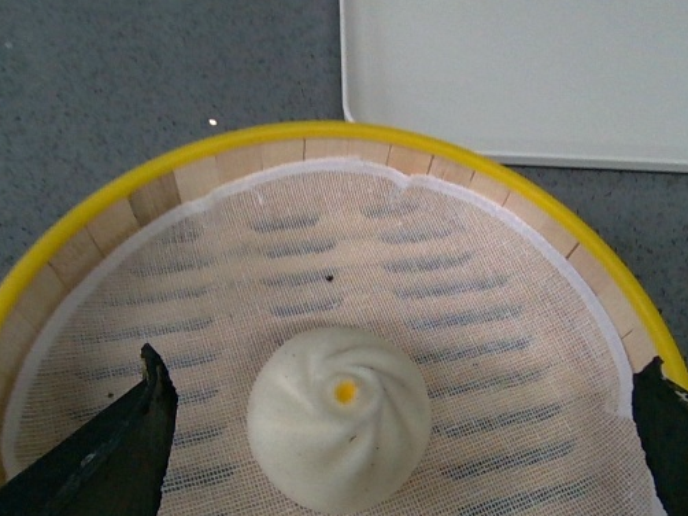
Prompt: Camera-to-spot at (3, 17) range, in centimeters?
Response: 33.9cm

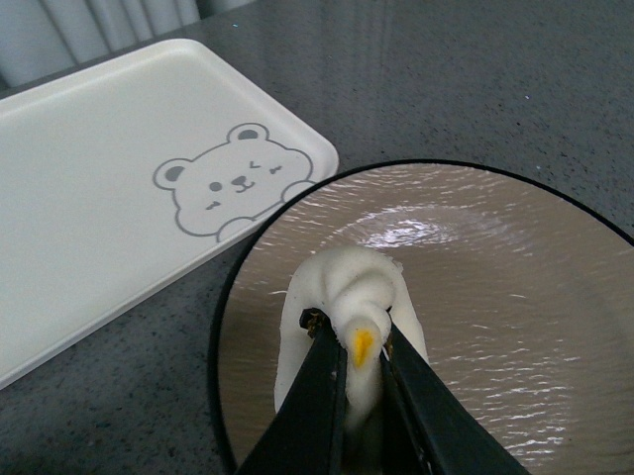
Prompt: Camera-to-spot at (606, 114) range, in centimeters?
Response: 34.4cm

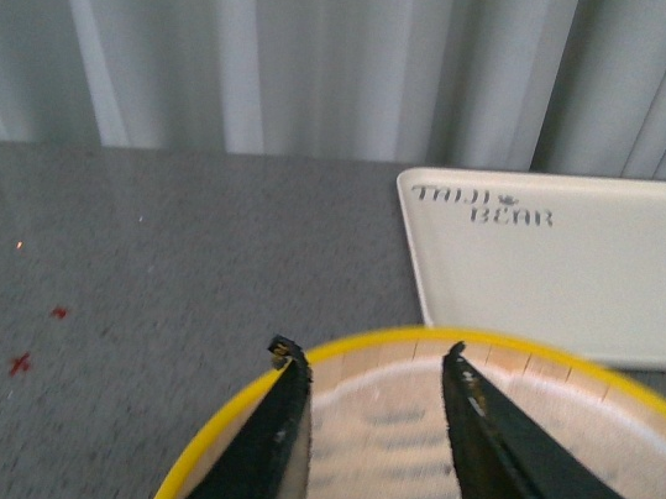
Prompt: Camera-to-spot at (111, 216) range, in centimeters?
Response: 45.0cm

